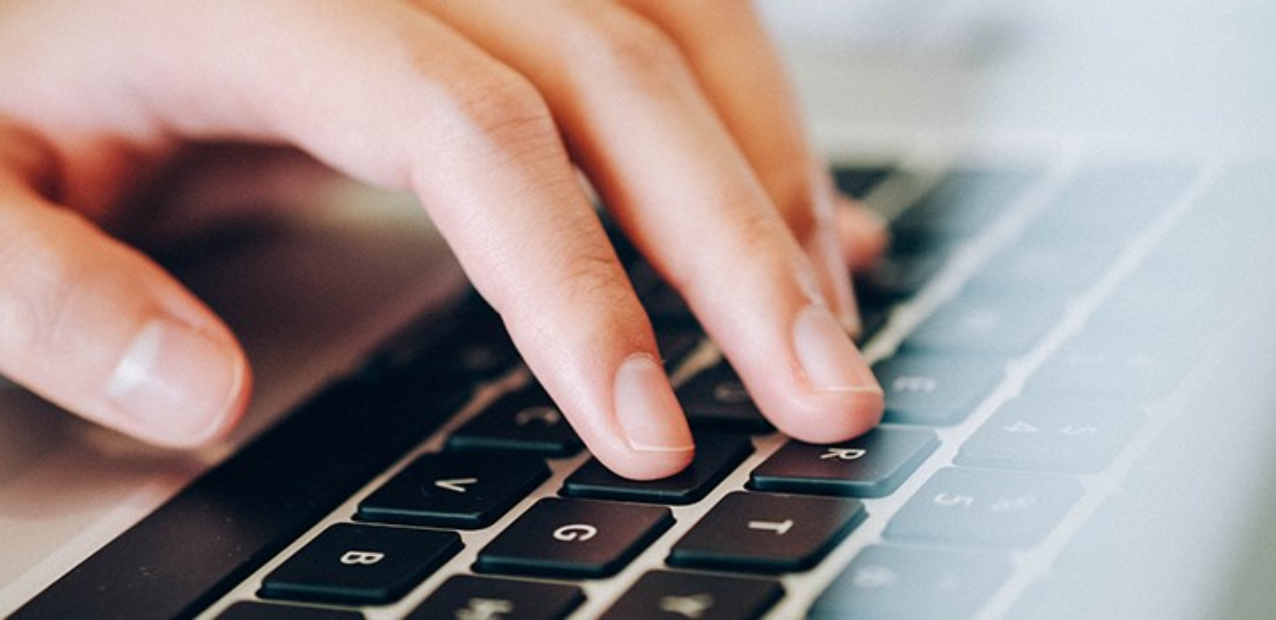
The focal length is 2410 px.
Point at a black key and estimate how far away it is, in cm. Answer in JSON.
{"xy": [575, 539], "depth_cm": 26.0}
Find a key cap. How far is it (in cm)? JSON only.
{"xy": [766, 532], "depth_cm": 25.5}
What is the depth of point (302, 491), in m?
0.284
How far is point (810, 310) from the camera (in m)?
0.296
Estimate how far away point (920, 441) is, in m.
0.275
